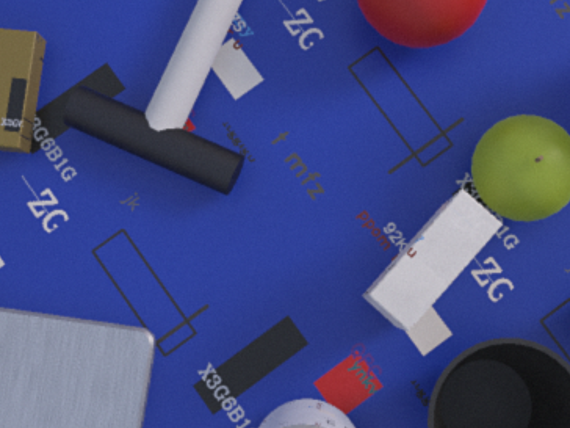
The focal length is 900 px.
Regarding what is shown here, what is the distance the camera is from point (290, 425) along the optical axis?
1.434ft

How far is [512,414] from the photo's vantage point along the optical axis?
544mm

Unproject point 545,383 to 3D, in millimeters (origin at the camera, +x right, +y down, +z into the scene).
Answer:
(148, 96, 514)

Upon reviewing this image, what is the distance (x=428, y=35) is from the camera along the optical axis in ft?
1.709

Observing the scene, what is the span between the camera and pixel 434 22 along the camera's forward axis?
0.512m

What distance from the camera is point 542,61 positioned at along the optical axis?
0.567m

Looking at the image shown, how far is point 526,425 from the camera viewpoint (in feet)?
1.781

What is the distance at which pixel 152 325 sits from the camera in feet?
1.846

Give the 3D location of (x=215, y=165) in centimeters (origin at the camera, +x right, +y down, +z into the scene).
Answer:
(-4.2, -2.9, 54.4)

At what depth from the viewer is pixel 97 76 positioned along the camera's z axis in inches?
22.80

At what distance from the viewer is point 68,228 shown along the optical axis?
57.1 cm
